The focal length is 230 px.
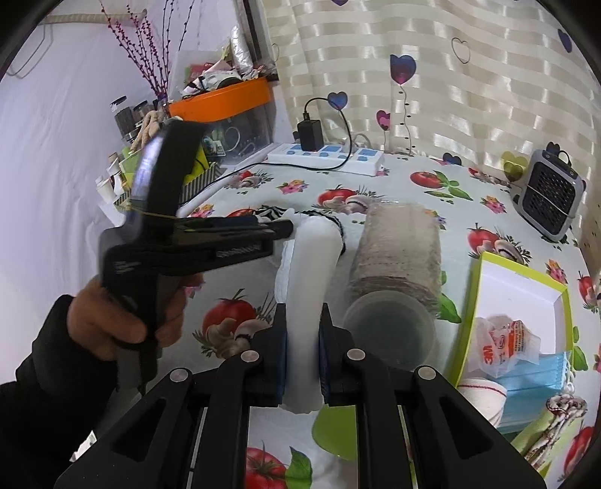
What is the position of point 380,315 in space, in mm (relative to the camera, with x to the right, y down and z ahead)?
(58, 45, 154)

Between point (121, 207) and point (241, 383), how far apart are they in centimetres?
72.0

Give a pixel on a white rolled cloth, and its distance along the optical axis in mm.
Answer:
(310, 270), 104 mm

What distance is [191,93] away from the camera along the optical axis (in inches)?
16.62

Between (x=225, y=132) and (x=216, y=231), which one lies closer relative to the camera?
(x=216, y=231)

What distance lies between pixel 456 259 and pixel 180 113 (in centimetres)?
71.1

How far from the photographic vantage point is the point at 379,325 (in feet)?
0.49

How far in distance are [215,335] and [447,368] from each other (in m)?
0.24

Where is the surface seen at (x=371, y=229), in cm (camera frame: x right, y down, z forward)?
(7.2, -2.3, 22.4)

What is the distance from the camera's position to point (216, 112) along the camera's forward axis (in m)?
0.45

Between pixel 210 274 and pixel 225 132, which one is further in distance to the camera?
pixel 225 132

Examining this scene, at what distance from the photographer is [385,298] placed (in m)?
0.16

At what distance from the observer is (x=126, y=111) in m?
0.65

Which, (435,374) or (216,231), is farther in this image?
(216,231)

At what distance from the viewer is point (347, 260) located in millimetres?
273

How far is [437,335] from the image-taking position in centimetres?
18.5

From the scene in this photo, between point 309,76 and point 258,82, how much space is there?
0.14 m

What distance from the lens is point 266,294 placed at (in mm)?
258
